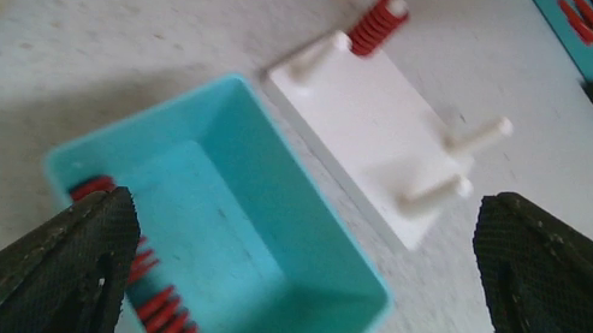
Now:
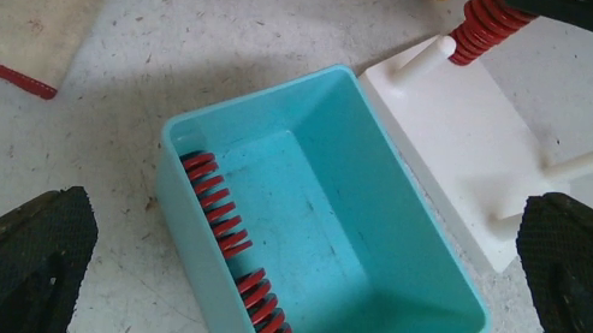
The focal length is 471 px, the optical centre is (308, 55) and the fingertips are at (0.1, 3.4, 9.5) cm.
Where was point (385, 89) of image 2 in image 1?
[290, 89]
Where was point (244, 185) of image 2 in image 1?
[151, 203]
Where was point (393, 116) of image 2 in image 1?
[300, 114]
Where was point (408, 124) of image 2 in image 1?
[315, 120]
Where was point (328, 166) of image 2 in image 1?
[236, 172]
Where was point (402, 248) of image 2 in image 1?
[310, 242]
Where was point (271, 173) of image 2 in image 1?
[179, 187]
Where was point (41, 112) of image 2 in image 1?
out of view
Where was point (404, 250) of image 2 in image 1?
[312, 244]
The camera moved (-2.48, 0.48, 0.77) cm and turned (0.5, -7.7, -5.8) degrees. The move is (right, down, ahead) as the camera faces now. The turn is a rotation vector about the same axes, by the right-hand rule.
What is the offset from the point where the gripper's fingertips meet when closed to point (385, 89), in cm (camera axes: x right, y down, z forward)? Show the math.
In image 1: (290, 89)
Lens distortion: small
With the camera's turn undone = (290, 89) rotated by (-0.5, 7.7, 5.8) degrees = (350, 94)
Parallax in x = 350 - 385 = -35 px
Pixels from centre = 350 - 308 = 42 px
Depth = (focal length * move right - pixels from centre * move ahead) / parallax = (471 * (-2.48) - 42 * 0.77) / (-35) = (-1168.08 - 32.34) / (-35) = -1200.42 / (-35) = 34.3 cm
Right of the camera = (x - centre x) * depth / focal length = (385 - 308) * 34.3 / 471 = 5.6 cm
Down from the camera = (y - centre y) * depth / focal length = (89 - 55) * 34.3 / 471 = 2.5 cm
Offset = (right, down, depth) - fingertips = (5.6, 2.5, 34.3) - (0.1, 3.4, 9.5) = (5.5, -0.9, 24.8) cm
If I closed now, would that point be between the fingertips? no
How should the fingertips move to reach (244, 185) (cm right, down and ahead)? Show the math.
In image 1: (151, 203)
Lens distortion: small
With the camera's turn undone = (151, 203) rotated by (-0.5, 7.7, 5.8) degrees = (205, 189)
Parallax in x = 205 - 244 = -39 px
Pixels from centre = 205 - 308 = -103 px
Depth = (focal length * move right - pixels from centre * move ahead) / parallax = (471 * (-2.48) - (-103) * 0.77) / (-39) = (-1168.08 - (-79.31)) / (-39) = -1088.77 / (-39) = 27.9 cm
Right of the camera = (x - centre x) * depth / focal length = (244 - 308) * 27.9 / 471 = -3.8 cm
Down from the camera = (y - centre y) * depth / focal length = (185 - 55) * 27.9 / 471 = 7.7 cm
Offset = (right, down, depth) - fingertips = (-3.8, 7.7, 27.9) - (0.1, 3.4, 9.5) = (-3.9, 4.3, 18.4) cm
If I closed now, would that point be between the fingertips? no
